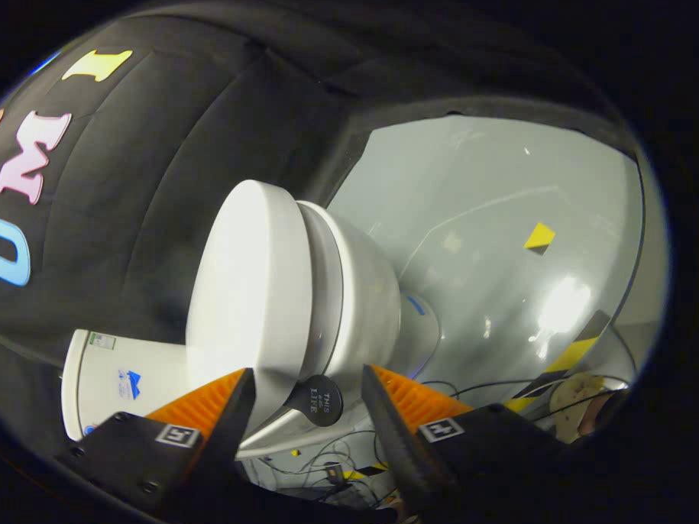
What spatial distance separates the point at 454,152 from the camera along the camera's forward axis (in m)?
0.546

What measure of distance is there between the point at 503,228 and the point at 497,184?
11.8cm

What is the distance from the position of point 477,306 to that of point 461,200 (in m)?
0.266

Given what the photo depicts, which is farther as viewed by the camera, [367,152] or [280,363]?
[367,152]

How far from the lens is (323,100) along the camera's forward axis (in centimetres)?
75.0

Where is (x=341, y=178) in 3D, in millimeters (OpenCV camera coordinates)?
(-23, -365, 907)

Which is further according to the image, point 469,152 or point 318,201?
point 318,201

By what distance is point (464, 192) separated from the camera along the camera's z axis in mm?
511

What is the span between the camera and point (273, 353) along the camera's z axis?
144 mm

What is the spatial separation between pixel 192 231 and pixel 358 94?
0.827 metres

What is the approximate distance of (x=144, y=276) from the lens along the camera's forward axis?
69.8cm

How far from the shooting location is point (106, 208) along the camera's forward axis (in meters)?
0.504

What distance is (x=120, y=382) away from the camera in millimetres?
266

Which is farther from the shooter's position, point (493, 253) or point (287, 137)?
point (287, 137)

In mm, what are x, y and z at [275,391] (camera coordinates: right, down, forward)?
(-49, 106, 150)

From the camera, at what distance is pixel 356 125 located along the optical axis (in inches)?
33.76

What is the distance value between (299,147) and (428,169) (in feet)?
1.573

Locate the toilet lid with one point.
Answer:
[248,290]
